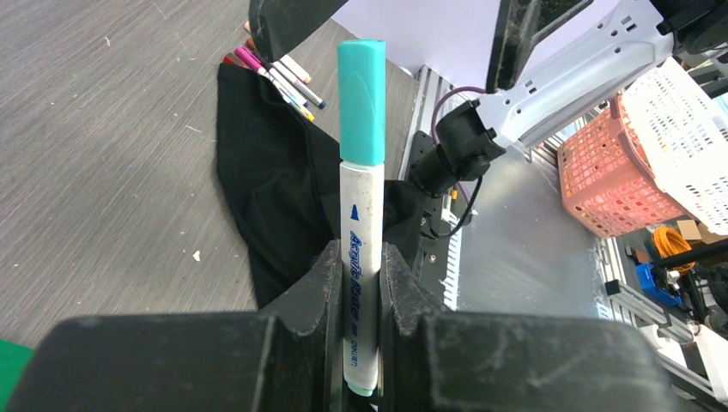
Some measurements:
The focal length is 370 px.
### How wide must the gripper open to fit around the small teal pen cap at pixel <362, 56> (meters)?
0.011 m wide.

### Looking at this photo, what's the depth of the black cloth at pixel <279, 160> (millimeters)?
445 mm or so.

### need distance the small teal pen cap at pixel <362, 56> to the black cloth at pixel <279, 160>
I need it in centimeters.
Approximately 37.3 cm.

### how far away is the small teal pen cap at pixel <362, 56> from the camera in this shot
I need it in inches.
That's 3.4 in.

